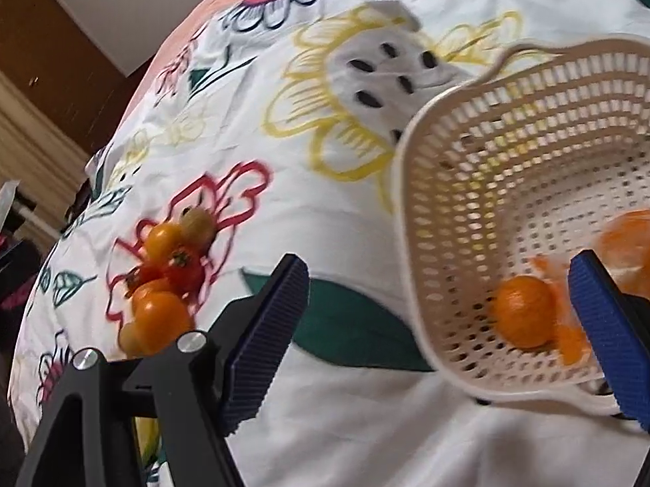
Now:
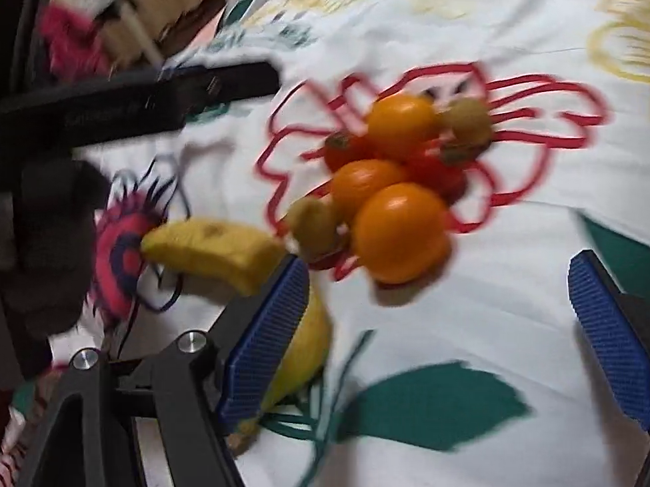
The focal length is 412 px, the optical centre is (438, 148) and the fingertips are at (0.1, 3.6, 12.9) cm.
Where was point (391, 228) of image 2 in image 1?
[147, 326]
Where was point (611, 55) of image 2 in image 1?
[278, 121]
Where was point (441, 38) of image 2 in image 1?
[187, 162]
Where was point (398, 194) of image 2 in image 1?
[148, 302]
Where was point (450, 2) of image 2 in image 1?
[191, 126]
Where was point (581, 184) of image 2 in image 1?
[247, 247]
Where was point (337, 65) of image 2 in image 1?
[132, 216]
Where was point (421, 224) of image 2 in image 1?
[161, 316]
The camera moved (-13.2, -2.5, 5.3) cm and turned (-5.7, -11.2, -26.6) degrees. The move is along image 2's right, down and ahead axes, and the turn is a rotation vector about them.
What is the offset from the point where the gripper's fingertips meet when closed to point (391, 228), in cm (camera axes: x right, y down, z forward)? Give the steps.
In image 1: (147, 326)
Lens distortion: too large to triangulate
Depth ≈ 15.5 cm
Right of the camera = (x - centre x) × depth / focal length = (391 - 438) × 15.5 / 412 = -1.8 cm
Down from the camera = (y - centre y) × depth / focal length = (228 - 148) × 15.5 / 412 = 3.0 cm
Offset = (right, down, depth) - fingertips = (-1.8, 3.0, 15.5) - (0.1, 3.6, 12.9) = (-1.9, -0.6, 2.6) cm
Between the fingers? no
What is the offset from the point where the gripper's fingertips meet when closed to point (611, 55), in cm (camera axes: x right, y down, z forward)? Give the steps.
In image 1: (278, 121)
Lens distortion: too large to triangulate
Depth ≈ 22.0 cm
Right of the camera ≈ 10.1 cm
Down from the camera ≈ -5.4 cm
Offset = (right, down, depth) - fingertips = (10.1, -5.4, 22.0) - (0.1, 3.6, 12.9) = (10.0, -9.0, 9.1) cm
Between the fingers? no
